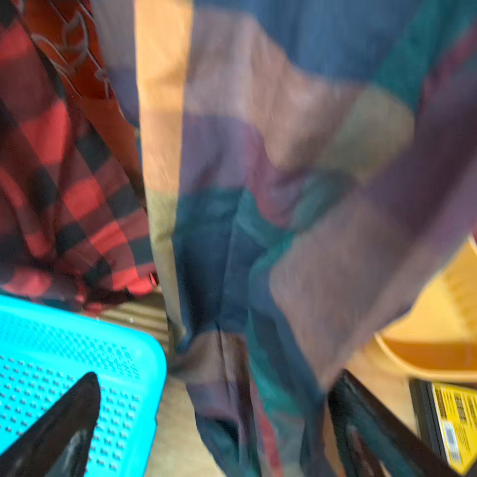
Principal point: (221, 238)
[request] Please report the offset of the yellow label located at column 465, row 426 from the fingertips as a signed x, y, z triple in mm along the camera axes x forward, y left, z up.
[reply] 188, -263, -141
